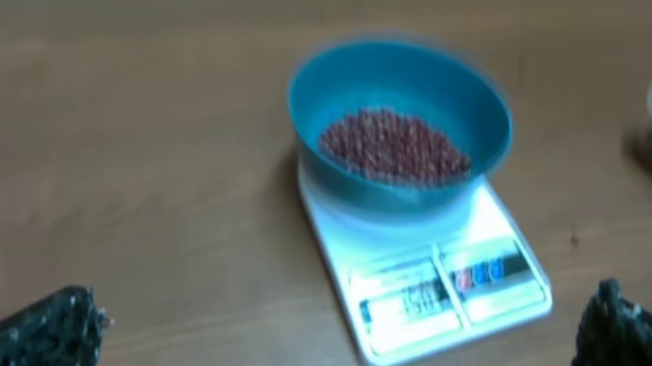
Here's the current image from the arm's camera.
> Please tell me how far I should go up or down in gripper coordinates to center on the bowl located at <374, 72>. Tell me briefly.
It's 7.4 centimetres down in the gripper's frame.
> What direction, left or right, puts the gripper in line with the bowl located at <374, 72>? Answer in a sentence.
Aligning the TCP with the bowl located at <374, 72> requires a shift to the right.
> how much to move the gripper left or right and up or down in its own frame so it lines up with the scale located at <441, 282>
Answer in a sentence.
It's 6.9 centimetres right and 18.4 centimetres down in the gripper's frame.
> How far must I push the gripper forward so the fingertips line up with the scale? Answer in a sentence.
The forward offset of the scale from the gripper's fingertips along the approach axis is 21.4 centimetres.
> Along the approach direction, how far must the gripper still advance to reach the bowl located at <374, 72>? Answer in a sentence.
The forward offset of the bowl located at <374, 72> from the gripper's fingertips along the approach axis is 35.6 centimetres.
